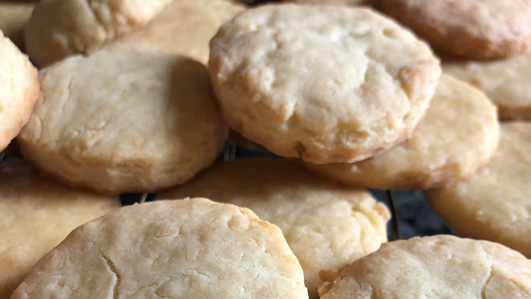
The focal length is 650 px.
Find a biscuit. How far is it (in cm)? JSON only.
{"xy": [317, 85], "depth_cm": 17.0}
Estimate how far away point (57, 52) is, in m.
0.20
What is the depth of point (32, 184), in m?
0.18
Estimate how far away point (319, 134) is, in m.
0.17
